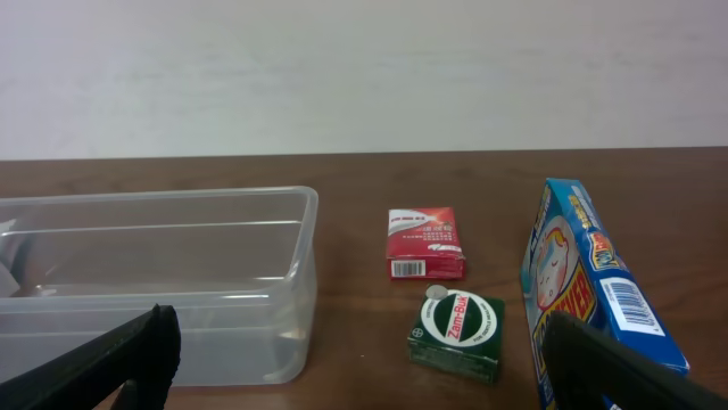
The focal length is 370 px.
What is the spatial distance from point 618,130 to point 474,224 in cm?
32.5

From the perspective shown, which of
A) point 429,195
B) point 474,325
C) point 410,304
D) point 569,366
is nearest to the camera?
point 569,366

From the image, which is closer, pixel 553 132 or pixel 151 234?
pixel 151 234

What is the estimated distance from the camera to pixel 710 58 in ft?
1.632

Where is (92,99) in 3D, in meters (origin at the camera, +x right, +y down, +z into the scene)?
(-0.451, -0.175, 0.616)

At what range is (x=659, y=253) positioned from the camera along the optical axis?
362 millimetres

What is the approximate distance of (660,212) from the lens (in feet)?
1.387

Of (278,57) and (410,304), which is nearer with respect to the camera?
(410,304)

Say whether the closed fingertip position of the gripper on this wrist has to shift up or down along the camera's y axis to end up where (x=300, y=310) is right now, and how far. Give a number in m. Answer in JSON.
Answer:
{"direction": "down", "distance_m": 0.039}

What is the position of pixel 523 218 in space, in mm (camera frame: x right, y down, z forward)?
(190, 17, 428)

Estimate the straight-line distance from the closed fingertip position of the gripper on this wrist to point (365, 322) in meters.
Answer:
0.226

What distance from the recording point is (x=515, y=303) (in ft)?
1.046

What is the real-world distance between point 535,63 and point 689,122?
0.256 meters

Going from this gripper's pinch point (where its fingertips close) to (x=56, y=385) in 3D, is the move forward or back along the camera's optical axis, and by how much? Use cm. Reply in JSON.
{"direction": "back", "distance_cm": 3.6}

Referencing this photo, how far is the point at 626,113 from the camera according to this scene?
54.4 centimetres

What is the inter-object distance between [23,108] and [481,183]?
2.561 ft

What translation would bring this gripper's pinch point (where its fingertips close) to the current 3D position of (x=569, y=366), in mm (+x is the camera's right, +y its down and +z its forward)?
(49, 3, -10)

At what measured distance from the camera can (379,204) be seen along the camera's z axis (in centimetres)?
47.4

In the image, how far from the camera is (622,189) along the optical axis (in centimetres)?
46.9

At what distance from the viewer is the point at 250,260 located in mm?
357

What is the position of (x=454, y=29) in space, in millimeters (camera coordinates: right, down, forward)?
(129, -240, 507)

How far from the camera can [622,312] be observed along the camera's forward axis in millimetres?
177

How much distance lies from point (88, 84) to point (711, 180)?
0.931 m

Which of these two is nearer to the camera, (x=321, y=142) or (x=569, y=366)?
(x=569, y=366)

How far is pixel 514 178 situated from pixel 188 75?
1.697 feet

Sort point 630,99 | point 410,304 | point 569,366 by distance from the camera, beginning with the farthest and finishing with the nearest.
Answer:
point 630,99 > point 410,304 > point 569,366

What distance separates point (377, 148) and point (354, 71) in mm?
128
